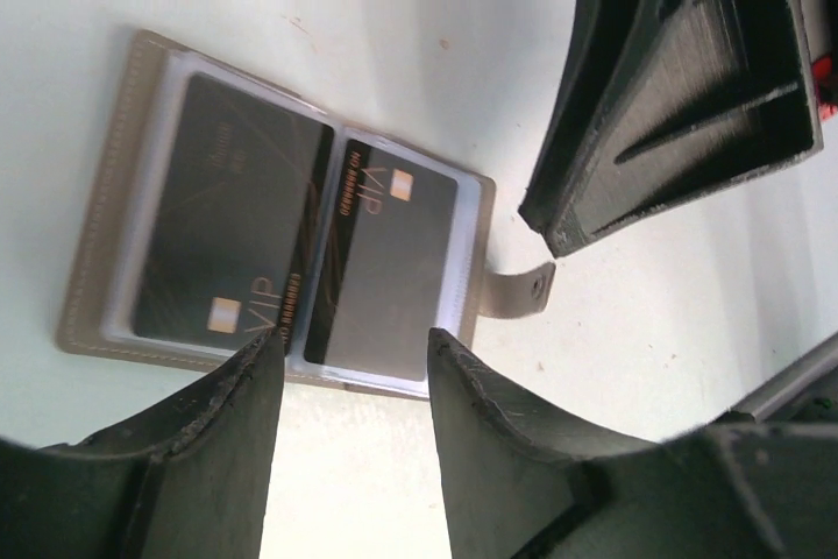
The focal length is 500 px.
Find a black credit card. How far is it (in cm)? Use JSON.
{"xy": [228, 259], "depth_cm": 16.7}
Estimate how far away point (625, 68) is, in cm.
15.0
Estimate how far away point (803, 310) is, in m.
0.396
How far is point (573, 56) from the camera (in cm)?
17.8
